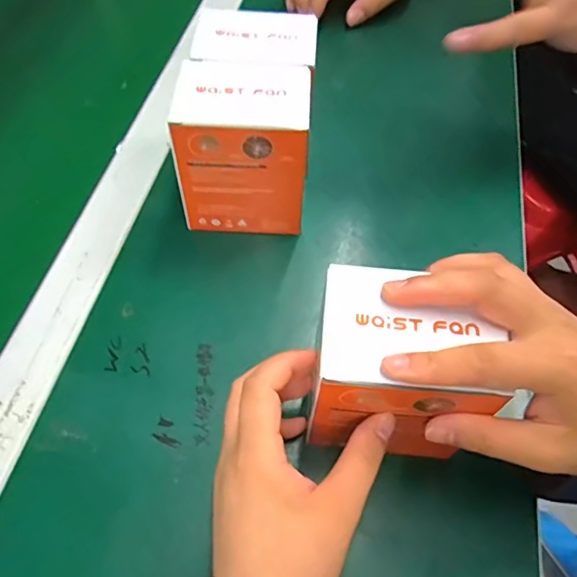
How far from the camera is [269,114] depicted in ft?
1.047

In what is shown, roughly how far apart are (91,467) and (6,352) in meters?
0.100

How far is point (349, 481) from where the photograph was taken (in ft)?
0.765

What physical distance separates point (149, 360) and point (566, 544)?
1.253 feet

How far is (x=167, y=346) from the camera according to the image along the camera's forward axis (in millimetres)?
343

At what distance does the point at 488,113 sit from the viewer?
0.502 metres

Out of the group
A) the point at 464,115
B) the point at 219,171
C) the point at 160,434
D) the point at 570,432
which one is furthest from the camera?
the point at 464,115

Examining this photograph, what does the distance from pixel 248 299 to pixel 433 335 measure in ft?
0.527

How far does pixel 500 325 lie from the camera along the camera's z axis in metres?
0.240

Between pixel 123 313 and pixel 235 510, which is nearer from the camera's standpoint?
pixel 235 510

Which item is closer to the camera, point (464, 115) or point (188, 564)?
point (188, 564)

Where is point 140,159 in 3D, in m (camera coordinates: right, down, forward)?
(-0.120, -0.105, 0.422)

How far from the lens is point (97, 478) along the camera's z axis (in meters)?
0.299

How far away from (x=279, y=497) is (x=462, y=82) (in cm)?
46.2

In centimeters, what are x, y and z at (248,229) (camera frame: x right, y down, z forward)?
(-3.0, -4.5, 39.3)

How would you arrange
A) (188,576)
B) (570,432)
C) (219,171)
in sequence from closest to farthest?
1. (570,432)
2. (188,576)
3. (219,171)

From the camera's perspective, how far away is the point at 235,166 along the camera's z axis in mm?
342

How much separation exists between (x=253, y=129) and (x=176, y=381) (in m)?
0.165

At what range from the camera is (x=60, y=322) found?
0.351 metres

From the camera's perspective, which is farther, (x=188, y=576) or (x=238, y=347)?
(x=238, y=347)

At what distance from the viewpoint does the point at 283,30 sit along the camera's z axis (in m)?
0.367

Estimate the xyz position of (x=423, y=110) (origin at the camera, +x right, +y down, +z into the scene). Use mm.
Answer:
(136, -179, 522)

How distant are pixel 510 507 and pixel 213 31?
0.359 metres
